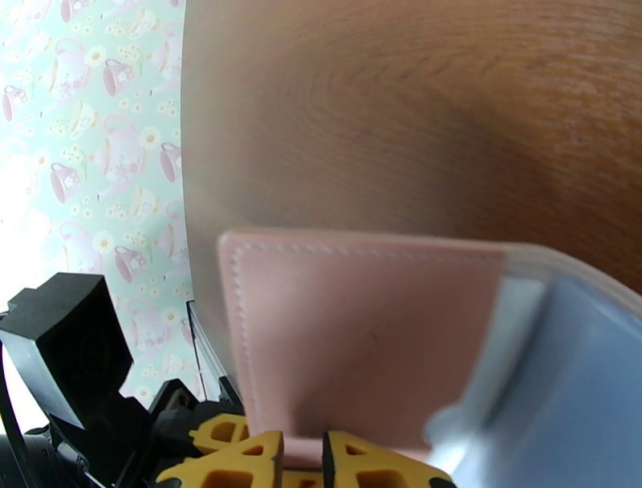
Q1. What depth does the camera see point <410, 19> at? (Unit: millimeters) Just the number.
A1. 82

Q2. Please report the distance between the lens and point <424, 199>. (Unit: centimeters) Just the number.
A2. 10

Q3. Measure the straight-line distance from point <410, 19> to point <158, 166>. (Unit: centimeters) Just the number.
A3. 50

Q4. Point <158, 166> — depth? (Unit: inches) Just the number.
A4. 19

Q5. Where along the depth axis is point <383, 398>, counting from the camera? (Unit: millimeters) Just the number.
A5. 78

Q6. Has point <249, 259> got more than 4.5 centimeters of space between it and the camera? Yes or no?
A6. yes

